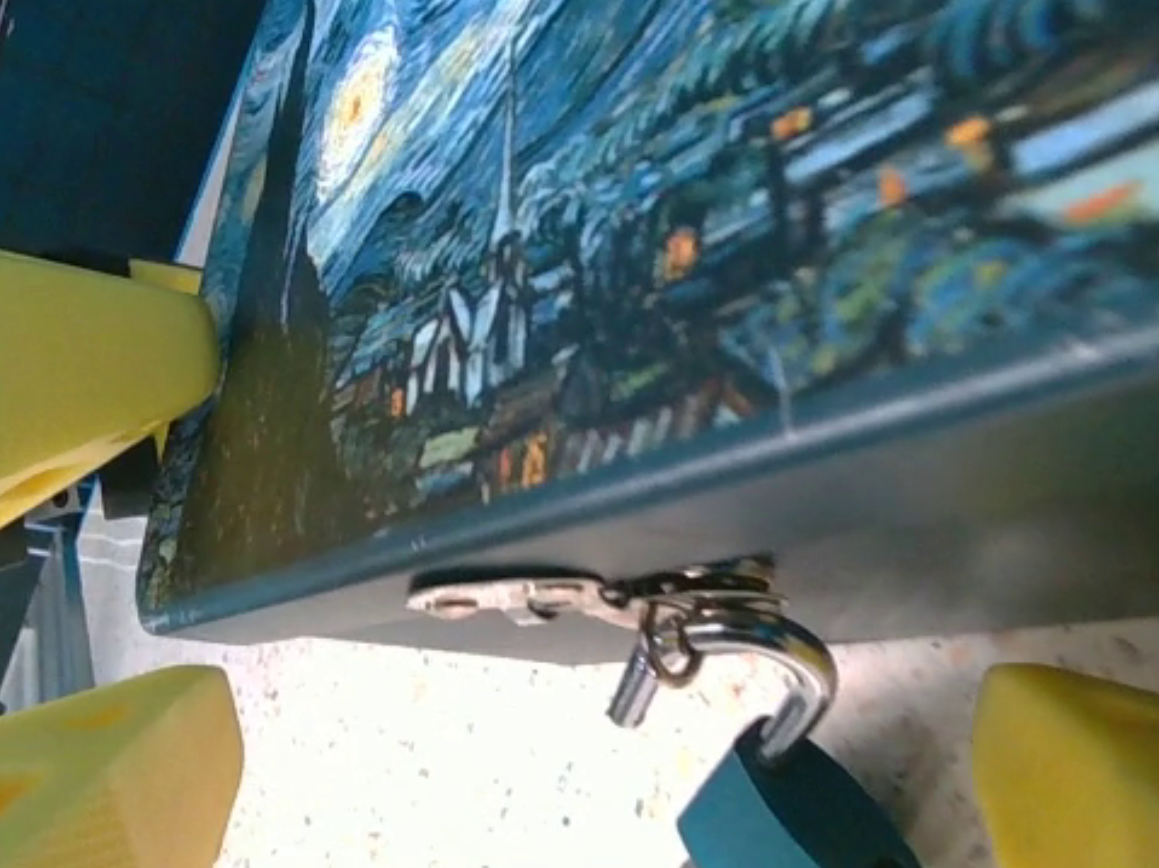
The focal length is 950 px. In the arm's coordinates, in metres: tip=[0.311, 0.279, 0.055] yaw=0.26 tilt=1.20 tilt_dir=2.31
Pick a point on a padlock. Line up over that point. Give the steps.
Padlock: pixel (799, 845)
Spot straight below the gripper: (775, 736)
Error right in the image: about 0.002 m
Error up in the image: about -0.011 m
Image right, in the arm's axes = (cos(yaw), sin(yaw)) = (cos(0.26), sin(0.26)) = (0.966, 0.257)
Image up, in the arm's axes = (-sin(yaw), cos(yaw)) = (-0.257, 0.966)
Move = error right * image right + error up * image up = 0.002 * (0.966, 0.257) + (-0.011) * (-0.257, 0.966) = (0.005, -0.010) m
Target = tip + move = (0.311, 0.279) + (0.005, -0.010) = (0.316, 0.269) m
Distance to move = sqrt(0.005^2 + (-0.010)^2) = 0.011 m
Lined up already (within 0.02 m)? 0.011 < 0.02, so yes
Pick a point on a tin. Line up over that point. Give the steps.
Tin: pixel (782, 136)
Spot straight below the gripper: (775, 736)
Error right in the image: about 0.051 m
Error up in the image: about 0.022 m
Image right, in the arm's axes = (cos(yaw), sin(yaw)) = (cos(0.26), sin(0.26)) = (0.966, 0.257)
Image up, in the arm's axes = (-sin(yaw), cos(yaw)) = (-0.257, 0.966)
Move = error right * image right + error up * image up = 0.051 * (0.966, 0.257) + 0.022 * (-0.257, 0.966) = (0.044, 0.034) m
Target = tip + move = (0.311, 0.279) + (0.044, 0.034) = (0.355, 0.313) m
Distance to move = sqrt(0.044^2 + 0.034^2) = 0.056 m
Lined up already (within 0.02 m)? 0.056 >= 0.02, so no
